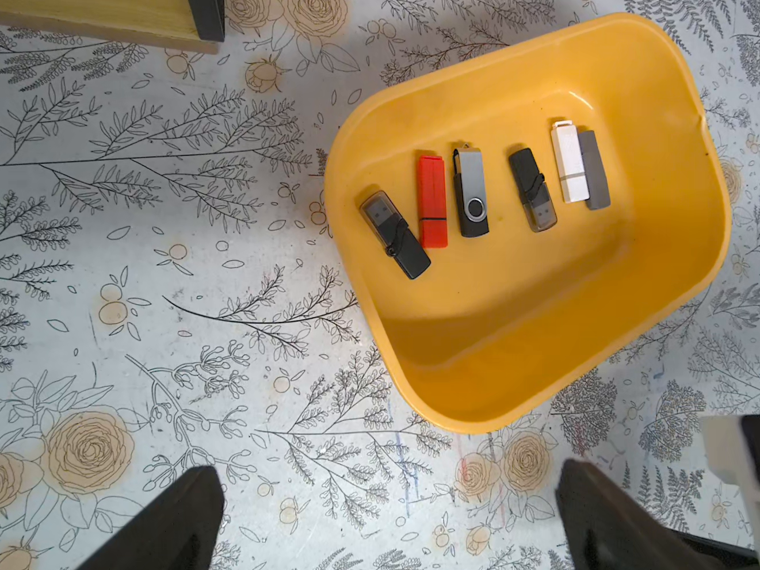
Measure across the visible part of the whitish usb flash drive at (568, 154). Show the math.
Physical size ~ 5.5 cm
Edges: (562, 121), (577, 201)
Size in the image = sqrt((577 - 562)**2 + (201 - 121)**2) = 81 px
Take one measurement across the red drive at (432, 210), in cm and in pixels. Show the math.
Physical size ~ 5.5 cm
Edges: (430, 156), (434, 247)
Size in the image = sqrt((434 - 430)**2 + (247 - 156)**2) = 91 px
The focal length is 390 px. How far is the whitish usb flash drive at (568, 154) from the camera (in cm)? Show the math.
Distance from the camera = focal length * physical size / size in the image = 390 * 5.5 / 81 = 26.5 cm
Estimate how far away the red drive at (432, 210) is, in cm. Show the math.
Distance from the camera = focal length * physical size / size in the image = 390 * 5.5 / 91 = 23.6 cm
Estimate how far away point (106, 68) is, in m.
0.20
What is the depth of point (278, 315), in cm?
22.6
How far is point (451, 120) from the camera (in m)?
0.26
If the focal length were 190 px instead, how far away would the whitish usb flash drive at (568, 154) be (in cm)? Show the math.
Distance from the camera = focal length * physical size / size in the image = 190 * 5.5 / 81 = 12.9 cm
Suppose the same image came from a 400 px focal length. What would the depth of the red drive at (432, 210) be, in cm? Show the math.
Distance from the camera = focal length * physical size / size in the image = 400 * 5.5 / 91 = 24.2 cm
